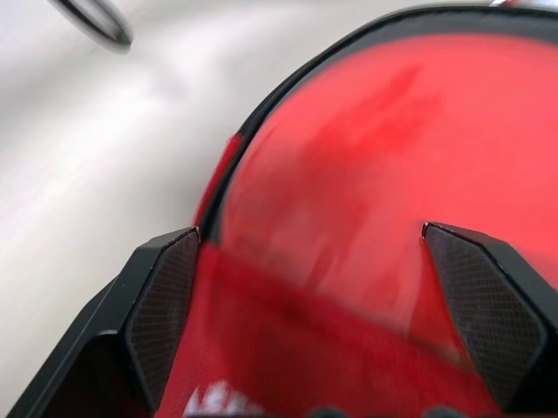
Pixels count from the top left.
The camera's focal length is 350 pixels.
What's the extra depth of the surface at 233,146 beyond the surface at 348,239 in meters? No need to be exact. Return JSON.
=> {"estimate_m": 0.03}
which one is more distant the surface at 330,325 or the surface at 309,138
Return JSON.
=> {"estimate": "surface at 309,138"}
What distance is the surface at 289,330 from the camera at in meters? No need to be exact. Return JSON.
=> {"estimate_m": 0.09}
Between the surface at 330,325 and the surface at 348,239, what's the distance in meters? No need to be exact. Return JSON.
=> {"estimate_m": 0.03}
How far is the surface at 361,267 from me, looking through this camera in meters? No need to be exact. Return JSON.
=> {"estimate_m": 0.10}
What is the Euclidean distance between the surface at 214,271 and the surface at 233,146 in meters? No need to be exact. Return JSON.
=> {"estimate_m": 0.06}
